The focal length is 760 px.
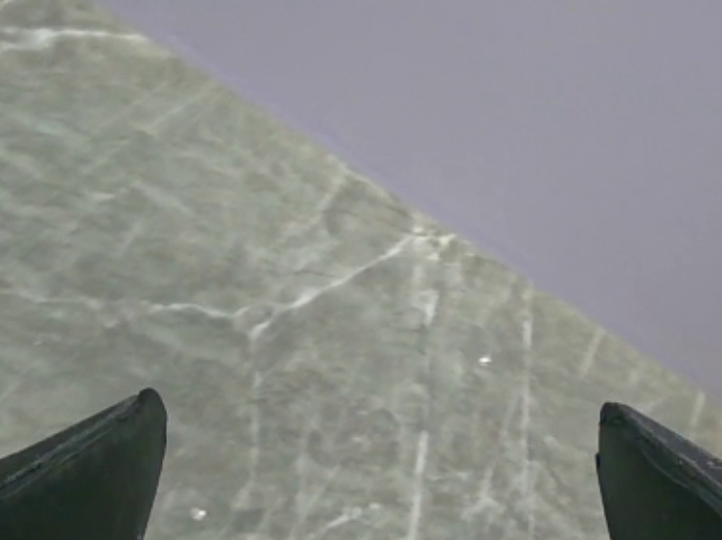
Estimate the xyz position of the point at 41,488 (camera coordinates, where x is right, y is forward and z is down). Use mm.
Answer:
(-43, 102, 29)

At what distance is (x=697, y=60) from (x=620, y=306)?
0.26 meters

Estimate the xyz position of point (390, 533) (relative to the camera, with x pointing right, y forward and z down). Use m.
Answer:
(0.019, 0.485, 0.173)

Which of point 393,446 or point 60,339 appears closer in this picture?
point 60,339

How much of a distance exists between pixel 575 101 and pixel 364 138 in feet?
0.50

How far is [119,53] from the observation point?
19.65 inches

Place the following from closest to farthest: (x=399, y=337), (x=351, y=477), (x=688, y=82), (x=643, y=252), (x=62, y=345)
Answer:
(x=62, y=345)
(x=688, y=82)
(x=351, y=477)
(x=399, y=337)
(x=643, y=252)

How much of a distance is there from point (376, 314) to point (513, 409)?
0.457 ft

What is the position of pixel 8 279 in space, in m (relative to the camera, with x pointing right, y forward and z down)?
(-0.187, 0.415, 0.006)

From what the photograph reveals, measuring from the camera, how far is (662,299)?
623 mm

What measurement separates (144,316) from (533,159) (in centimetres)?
27.9

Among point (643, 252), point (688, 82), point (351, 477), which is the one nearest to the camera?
point (688, 82)

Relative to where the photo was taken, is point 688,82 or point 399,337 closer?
point 688,82

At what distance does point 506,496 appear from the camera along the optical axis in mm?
548

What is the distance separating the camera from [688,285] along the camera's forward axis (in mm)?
600

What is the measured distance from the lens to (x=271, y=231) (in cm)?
51.6

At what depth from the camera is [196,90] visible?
0.52 meters

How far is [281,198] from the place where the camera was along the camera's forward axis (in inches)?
20.81

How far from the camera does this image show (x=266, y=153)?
0.53 meters

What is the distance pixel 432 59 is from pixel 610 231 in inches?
7.80

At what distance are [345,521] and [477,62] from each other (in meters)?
0.30

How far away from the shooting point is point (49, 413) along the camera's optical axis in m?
0.40

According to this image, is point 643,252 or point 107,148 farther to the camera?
point 643,252
